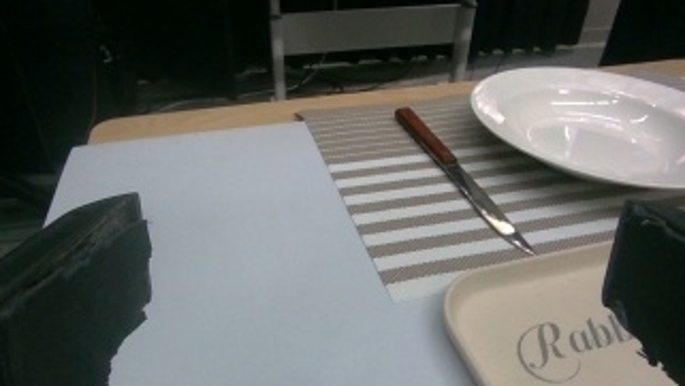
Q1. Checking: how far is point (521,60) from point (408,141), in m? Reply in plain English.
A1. Best guess: 2.35 metres.

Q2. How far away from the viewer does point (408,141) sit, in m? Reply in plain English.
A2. 0.41 metres or so.

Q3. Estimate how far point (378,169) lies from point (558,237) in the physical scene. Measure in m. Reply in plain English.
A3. I get 0.14 metres.

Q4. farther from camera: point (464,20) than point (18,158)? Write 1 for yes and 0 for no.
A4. 1

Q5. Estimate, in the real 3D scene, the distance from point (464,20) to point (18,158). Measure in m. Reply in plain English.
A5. approx 1.57 metres

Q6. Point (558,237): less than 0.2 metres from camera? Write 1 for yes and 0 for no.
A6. 0

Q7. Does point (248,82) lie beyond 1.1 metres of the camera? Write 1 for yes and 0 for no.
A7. 1

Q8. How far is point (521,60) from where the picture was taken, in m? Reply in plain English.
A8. 2.48 metres from the camera.

